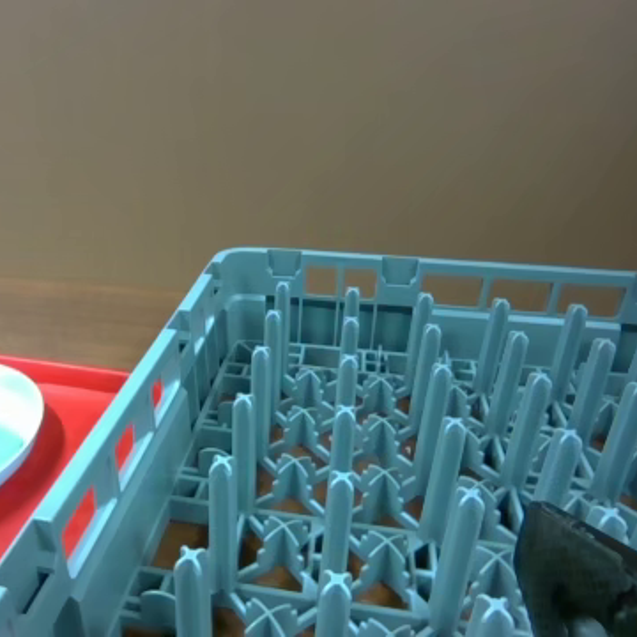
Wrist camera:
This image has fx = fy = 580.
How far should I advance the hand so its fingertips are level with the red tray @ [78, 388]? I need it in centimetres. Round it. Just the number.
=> 33
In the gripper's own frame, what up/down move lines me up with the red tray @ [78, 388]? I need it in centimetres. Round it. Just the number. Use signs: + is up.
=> -18
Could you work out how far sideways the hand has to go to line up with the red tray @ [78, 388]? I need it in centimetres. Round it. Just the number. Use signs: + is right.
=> -13
